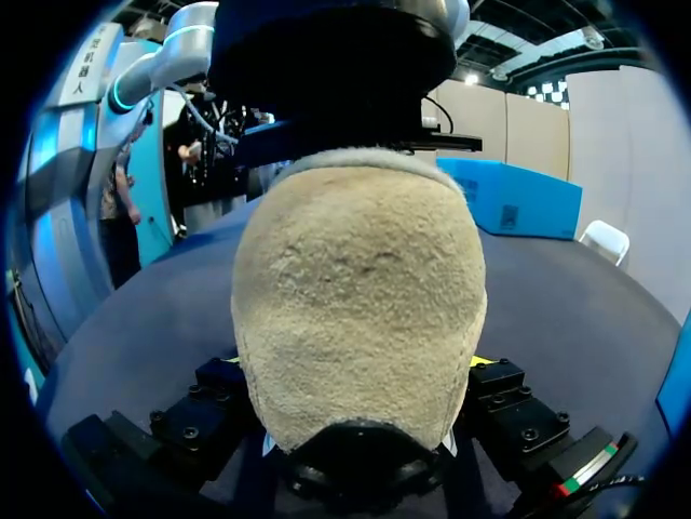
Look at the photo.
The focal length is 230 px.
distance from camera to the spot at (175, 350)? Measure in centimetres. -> 13.3 centimetres
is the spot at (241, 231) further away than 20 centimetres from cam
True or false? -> true
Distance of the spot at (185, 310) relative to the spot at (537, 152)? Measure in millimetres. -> 2930 millimetres
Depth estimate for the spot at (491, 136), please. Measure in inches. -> 73.1 inches
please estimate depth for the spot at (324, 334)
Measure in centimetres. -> 4.9 centimetres
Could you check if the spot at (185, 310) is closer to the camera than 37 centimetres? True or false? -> true
